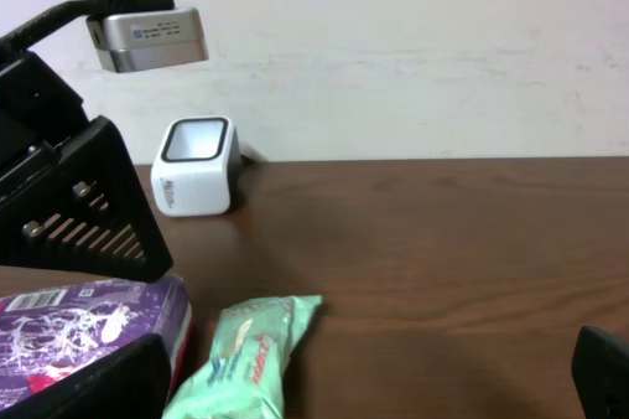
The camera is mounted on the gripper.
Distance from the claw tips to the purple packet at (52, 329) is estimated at 24.9 cm.
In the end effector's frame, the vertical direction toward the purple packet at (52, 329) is down.
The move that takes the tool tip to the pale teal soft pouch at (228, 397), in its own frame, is 7.8 cm to the left, 11.6 cm down and 9.4 cm forward.
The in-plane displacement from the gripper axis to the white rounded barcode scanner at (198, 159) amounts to 19.2 cm to the left and 5.5 cm down.
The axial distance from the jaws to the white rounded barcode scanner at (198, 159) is 37.4 cm.
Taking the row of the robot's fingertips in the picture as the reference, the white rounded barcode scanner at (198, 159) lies above it.
